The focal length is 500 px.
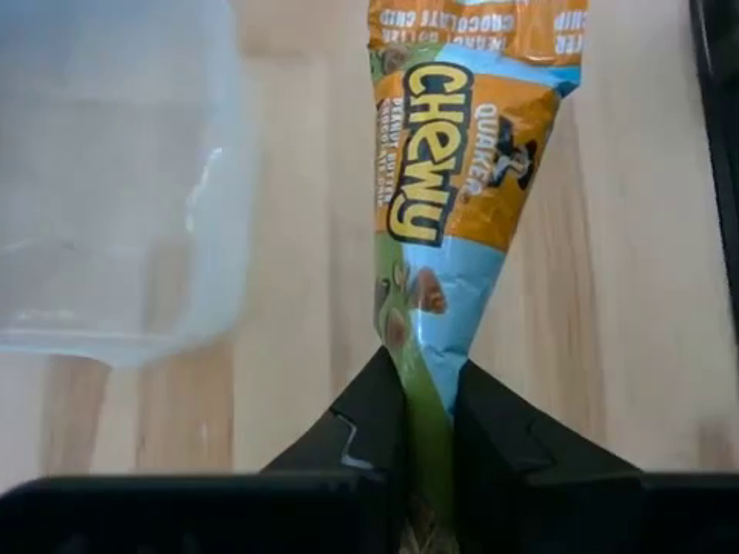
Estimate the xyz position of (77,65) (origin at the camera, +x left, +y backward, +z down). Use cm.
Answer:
(14.6, -25.0, -10.6)

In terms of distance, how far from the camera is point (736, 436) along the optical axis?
0.724 ft

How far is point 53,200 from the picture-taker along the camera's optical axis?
23.8cm

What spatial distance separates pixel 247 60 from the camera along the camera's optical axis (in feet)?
0.82

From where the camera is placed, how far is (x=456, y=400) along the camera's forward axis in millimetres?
79

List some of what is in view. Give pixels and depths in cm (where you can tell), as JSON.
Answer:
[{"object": "clear tub", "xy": [60, 170]}, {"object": "granola bar", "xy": [450, 170], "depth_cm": 8.7}]

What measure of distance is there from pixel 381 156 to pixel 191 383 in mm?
171

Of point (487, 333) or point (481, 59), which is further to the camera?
point (487, 333)

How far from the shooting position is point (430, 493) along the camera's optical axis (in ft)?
0.26

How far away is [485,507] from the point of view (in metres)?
0.07

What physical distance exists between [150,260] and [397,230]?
182 mm

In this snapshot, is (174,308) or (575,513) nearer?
(575,513)

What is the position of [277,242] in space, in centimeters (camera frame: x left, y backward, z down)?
(4.3, -23.5, -1.6)

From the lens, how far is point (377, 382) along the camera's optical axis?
0.08m

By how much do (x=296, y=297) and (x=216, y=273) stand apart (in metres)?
0.04

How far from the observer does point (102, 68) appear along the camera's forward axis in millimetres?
250

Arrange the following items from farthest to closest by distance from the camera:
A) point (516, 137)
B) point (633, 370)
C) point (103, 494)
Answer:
1. point (633, 370)
2. point (516, 137)
3. point (103, 494)

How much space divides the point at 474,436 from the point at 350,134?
19.9 cm
